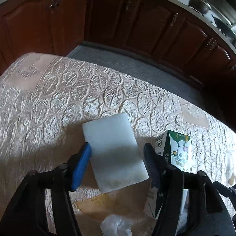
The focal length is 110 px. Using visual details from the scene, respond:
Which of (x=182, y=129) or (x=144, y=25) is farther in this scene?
(x=144, y=25)

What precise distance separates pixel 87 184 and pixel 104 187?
2.8cm

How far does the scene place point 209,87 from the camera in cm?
104.3

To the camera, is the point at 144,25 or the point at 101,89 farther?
the point at 144,25

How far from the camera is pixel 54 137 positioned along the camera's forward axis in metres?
0.129

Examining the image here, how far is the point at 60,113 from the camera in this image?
143mm

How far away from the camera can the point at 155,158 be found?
0.291 ft

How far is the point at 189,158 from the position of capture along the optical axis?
121 mm

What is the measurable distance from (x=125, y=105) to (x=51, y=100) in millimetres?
113

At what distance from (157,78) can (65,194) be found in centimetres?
117.7

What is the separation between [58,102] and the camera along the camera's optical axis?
14.7 cm

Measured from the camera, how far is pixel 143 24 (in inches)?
27.03

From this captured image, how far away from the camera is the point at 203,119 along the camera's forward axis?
0.207 metres

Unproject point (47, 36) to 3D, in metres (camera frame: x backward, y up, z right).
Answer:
(-0.448, 0.506, -0.432)

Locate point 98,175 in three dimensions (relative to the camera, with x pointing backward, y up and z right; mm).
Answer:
(-105, -60, -20)

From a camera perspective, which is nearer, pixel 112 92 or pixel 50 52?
pixel 112 92

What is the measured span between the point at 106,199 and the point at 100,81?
17.7 cm
